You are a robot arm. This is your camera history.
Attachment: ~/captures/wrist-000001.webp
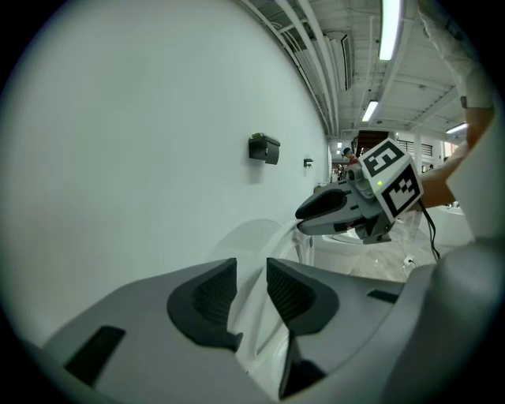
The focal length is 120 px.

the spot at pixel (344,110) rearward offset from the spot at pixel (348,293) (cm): 245
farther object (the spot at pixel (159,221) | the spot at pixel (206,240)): spot at pixel (206,240)
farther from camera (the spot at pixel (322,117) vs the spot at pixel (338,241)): spot at pixel (322,117)
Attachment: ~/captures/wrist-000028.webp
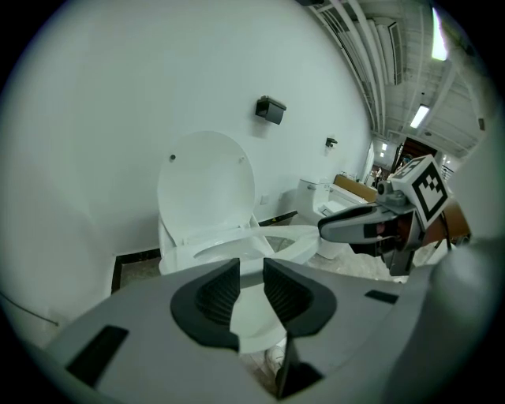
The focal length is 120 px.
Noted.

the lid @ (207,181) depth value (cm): 41
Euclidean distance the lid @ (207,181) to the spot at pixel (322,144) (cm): 150
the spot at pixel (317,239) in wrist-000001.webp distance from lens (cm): 93
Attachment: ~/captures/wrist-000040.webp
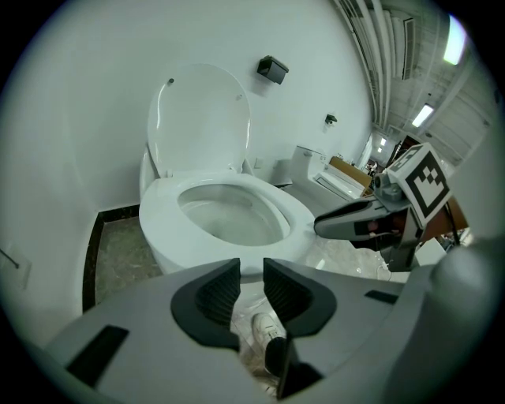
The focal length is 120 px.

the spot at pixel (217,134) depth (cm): 40
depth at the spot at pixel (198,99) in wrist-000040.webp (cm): 31
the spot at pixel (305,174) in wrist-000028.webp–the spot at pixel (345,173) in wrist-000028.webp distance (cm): 144
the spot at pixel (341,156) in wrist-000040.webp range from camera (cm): 197
